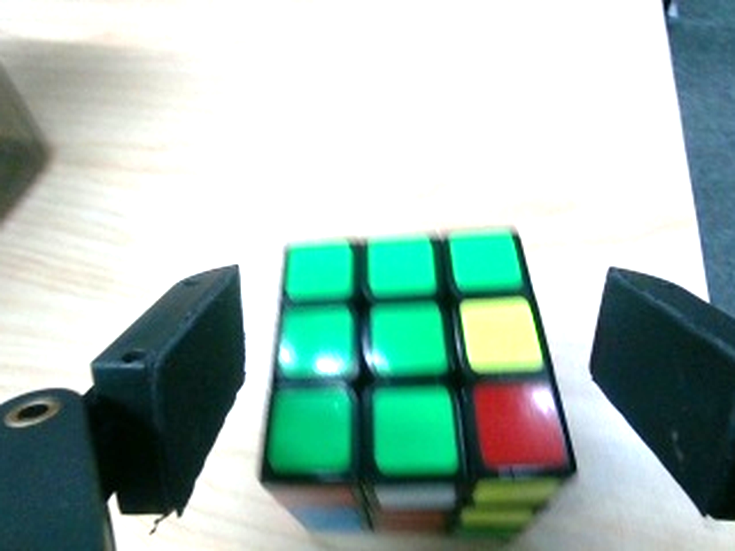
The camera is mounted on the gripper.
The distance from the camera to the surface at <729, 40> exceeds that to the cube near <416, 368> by 1221 millimetres.
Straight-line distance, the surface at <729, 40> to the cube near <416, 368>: 1681 millimetres.
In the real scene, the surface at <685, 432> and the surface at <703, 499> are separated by 9 millimetres, point to point.
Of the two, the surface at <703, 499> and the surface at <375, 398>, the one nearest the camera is the surface at <703, 499>.
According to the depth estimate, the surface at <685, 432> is 74 millimetres from the camera.
